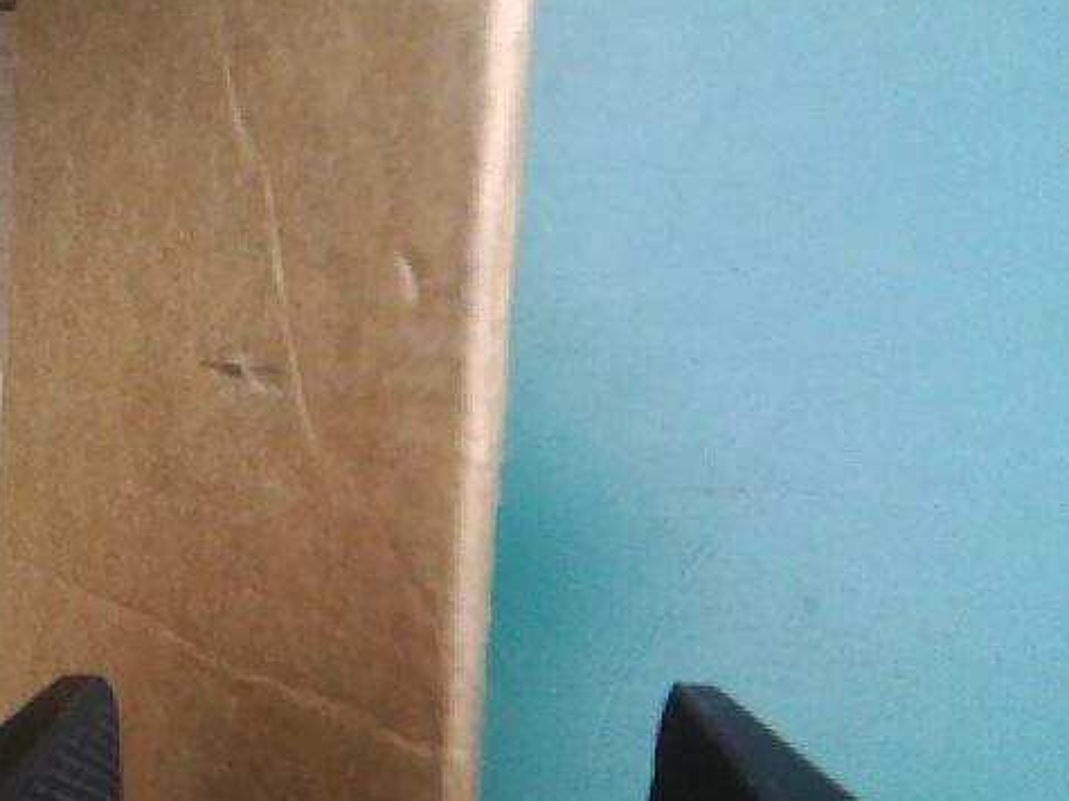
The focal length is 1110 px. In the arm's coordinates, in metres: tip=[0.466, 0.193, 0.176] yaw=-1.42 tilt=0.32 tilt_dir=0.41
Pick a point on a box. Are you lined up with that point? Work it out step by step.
Box: pixel (192, 475)
Spot straight below the gripper: (385, 759)
Gap right in the image: about -0.024 m
Gap up in the image: about 0.031 m
Image right, in the arm's axes = (cos(yaw), sin(yaw)) = (cos(-1.42), sin(-1.42)) = (0.150, -0.989)
Image up, in the arm's axes = (-sin(yaw), cos(yaw)) = (0.989, 0.150)
Move = gap right * image right + gap up * image up = -0.024 * (0.150, -0.989) + 0.031 * (0.989, 0.150) = (0.027, 0.028) m
Goal = tip + move = (0.466, 0.193) + (0.027, 0.028) = (0.493, 0.221) m
Distance to move = sqrt(0.027^2 + 0.028^2) = 0.039 m
Lined up (within 0.02 m)? 0.039 >= 0.02, so no
